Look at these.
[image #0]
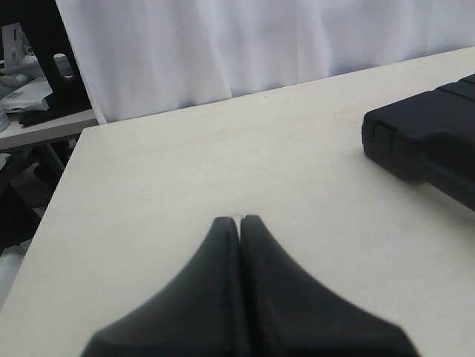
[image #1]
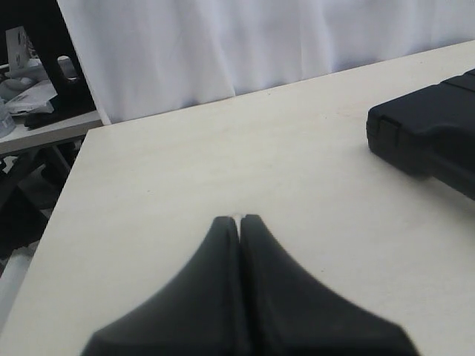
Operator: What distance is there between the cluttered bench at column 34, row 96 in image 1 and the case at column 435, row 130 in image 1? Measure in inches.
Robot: 29.4 inches
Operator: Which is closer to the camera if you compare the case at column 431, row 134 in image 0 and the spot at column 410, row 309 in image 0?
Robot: the spot at column 410, row 309 in image 0
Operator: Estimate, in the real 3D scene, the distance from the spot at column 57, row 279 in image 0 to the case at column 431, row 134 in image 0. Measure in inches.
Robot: 15.4 inches
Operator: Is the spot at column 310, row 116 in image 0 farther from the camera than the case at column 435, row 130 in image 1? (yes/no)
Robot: yes
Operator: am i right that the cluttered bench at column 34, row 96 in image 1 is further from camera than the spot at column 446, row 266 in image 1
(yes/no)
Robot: yes
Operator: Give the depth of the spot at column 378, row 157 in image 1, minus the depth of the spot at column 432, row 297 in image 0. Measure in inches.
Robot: 6.1 inches
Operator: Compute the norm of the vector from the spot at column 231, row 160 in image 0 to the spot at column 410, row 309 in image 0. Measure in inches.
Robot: 10.9 inches
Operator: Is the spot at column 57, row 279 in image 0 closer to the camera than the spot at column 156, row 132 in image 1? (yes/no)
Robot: yes
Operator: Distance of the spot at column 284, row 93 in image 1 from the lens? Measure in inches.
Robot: 25.4 inches
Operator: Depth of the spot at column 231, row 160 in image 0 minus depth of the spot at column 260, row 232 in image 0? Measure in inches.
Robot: 15.4 inches
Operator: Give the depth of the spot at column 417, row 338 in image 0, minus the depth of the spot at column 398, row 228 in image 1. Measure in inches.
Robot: -3.3 inches
